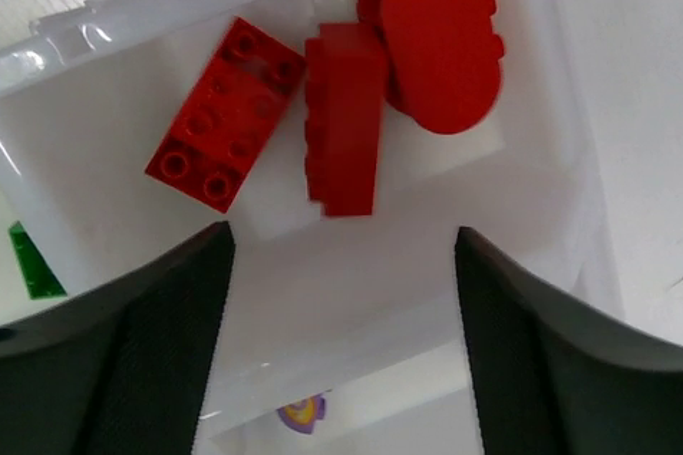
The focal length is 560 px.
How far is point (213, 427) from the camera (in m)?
0.18
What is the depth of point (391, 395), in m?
0.29
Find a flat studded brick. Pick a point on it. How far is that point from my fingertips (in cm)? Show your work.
Where the fingertips would meet: pixel (341, 234), depth ≈ 14.9 cm
Flat studded brick: pixel (225, 114), depth ≈ 20.2 cm
Ahead = object depth - fingertip depth = 20.2 - 14.9 = 5.3 cm
Right of the fingertips ≈ -4.4 cm
Down from the fingertips ≈ -3.7 cm
Distance = sqrt(ahead^2 + right^2 + down^2) = sqrt(5.3^2 + (-4.4)^2 + (-3.7)^2) = 7.8 cm
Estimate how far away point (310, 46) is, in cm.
19.3
